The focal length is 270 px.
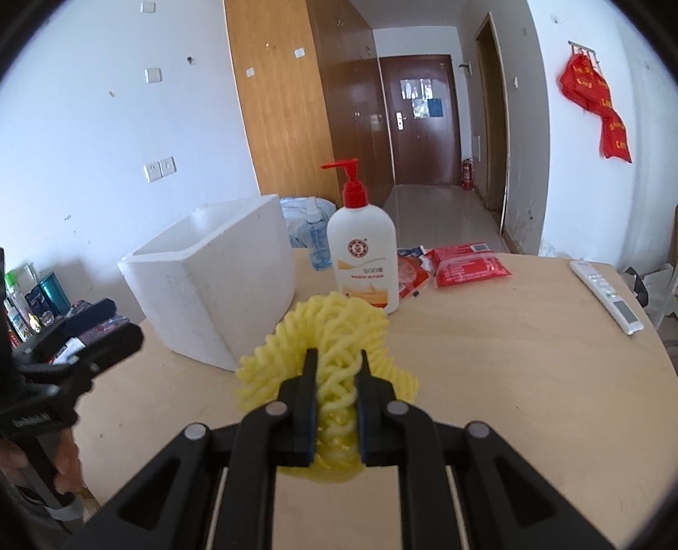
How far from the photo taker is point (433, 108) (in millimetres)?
3060

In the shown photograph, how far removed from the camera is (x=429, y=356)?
0.900 feet

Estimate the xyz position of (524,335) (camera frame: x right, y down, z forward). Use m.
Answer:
(0.228, 0.072, 0.265)

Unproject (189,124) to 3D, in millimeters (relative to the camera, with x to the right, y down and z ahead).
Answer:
(-788, -818, 1100)

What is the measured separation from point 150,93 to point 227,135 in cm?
61.6

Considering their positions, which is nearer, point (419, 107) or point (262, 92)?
point (262, 92)

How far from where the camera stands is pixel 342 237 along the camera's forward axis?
29.4 cm

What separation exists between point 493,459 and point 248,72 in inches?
76.46

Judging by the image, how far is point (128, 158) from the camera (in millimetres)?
810

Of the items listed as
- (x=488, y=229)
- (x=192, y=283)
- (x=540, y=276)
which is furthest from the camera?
(x=488, y=229)

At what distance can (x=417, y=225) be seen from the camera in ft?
7.991

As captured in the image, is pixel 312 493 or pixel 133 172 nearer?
pixel 312 493

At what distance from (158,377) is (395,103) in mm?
4018

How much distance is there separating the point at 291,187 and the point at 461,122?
290.2 centimetres

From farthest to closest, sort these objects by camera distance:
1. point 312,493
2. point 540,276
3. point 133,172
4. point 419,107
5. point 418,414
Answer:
1. point 419,107
2. point 133,172
3. point 540,276
4. point 312,493
5. point 418,414

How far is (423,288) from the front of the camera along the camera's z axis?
377mm

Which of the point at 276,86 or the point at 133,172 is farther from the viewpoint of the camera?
the point at 276,86

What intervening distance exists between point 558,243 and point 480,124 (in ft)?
6.524

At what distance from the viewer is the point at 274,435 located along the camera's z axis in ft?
0.221

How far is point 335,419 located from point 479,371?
0.226 metres

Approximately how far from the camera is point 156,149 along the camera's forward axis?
94.4 centimetres

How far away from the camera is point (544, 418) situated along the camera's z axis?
0.562 feet

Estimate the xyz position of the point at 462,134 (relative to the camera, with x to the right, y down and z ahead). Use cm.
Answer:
(174.8, -201.0, 313.1)
